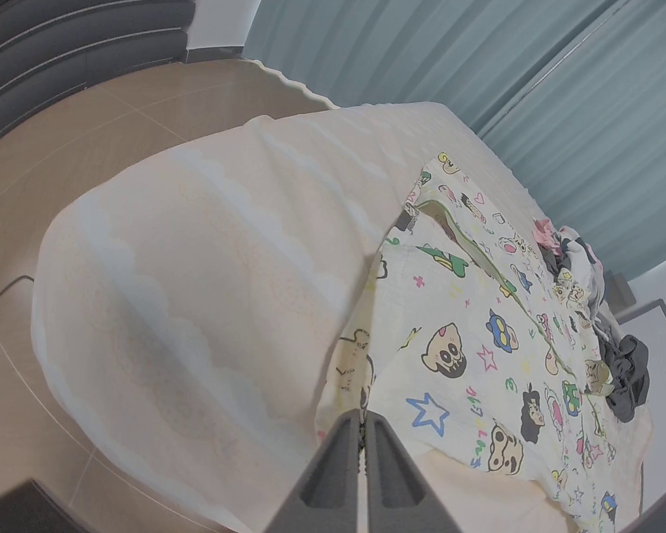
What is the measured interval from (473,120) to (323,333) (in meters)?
1.530

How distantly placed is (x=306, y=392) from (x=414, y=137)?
469 millimetres

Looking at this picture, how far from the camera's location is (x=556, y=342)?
25.0 centimetres

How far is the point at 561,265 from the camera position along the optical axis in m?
0.432

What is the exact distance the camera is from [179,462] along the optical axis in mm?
65

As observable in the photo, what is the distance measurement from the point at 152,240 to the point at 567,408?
0.436m

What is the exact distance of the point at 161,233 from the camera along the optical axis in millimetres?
112

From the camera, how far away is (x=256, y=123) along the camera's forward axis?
0.210 meters

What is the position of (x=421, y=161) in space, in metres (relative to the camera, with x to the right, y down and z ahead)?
(0.134, -0.166, 0.342)

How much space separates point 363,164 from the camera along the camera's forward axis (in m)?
0.246

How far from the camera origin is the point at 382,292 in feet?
0.421

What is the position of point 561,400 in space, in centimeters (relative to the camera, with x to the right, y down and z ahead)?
(27.4, 15.8, 17.9)

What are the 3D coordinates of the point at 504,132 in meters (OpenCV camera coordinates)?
(0.934, -0.791, 1.047)

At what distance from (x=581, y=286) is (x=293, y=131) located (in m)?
0.701

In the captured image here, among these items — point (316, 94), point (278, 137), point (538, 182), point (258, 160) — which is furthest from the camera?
point (316, 94)

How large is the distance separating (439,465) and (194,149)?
10.30 inches

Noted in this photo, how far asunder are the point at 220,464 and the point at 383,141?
1.226ft

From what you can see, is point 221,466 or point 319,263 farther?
point 319,263

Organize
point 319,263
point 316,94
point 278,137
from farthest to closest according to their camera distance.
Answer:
1. point 316,94
2. point 278,137
3. point 319,263

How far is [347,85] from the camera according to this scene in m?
1.322

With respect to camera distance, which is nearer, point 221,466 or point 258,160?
point 221,466

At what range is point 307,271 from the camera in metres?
0.137

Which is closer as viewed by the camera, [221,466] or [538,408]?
[221,466]
